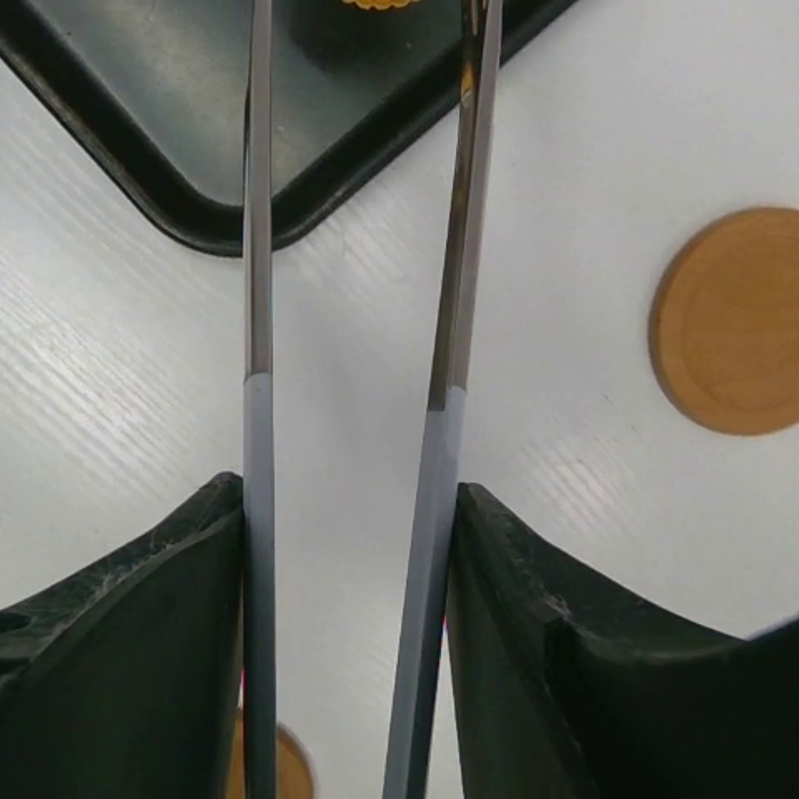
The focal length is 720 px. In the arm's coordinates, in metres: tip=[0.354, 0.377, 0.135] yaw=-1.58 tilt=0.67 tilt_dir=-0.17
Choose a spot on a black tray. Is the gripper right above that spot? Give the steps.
Black tray: pixel (133, 65)
Where the gripper would land: (312, 376)
Error right in the picture ~ -0.059 m
Error up in the picture ~ 0.105 m
Picture right, in the arm's axes = (cos(yaw), sin(yaw)) = (cos(-1.58), sin(-1.58)) = (-0.009, -1.000)
Picture up, in the arm's axes = (-sin(yaw), cos(yaw)) = (1.000, -0.009)
Move = error right * picture right + error up * picture up = -0.059 * (-0.009, -1.000) + 0.105 * (1.000, -0.009) = (0.106, 0.058) m
Goal = tip + move = (0.354, 0.377) + (0.106, 0.058) = (0.460, 0.435) m
Length of the move = sqrt(0.106**2 + 0.058**2) = 0.121 m
Lined up (within 0.02 m)? 0.121 >= 0.02, so no
